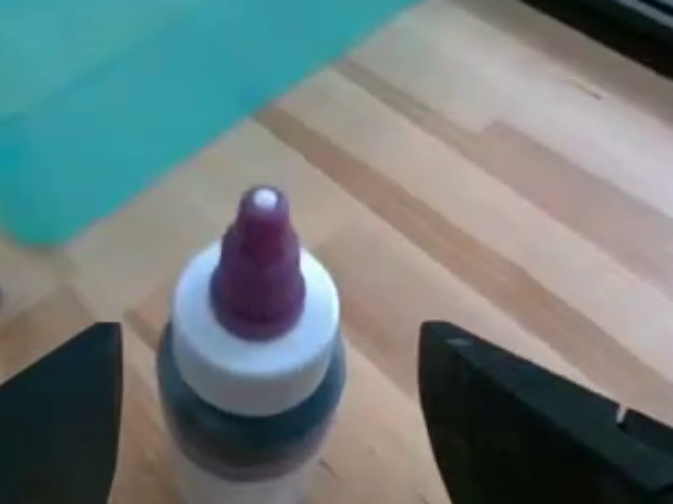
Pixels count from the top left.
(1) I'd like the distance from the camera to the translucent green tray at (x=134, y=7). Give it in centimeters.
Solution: 30.4
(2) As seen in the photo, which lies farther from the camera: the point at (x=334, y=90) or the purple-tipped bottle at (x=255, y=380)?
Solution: point at (x=334, y=90)
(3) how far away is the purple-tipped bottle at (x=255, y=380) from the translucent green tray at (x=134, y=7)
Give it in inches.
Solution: 9.7
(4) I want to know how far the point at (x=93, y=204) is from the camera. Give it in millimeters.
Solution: 223
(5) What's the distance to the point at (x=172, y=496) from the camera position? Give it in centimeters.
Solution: 18.8
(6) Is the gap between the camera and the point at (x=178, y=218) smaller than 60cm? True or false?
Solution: True
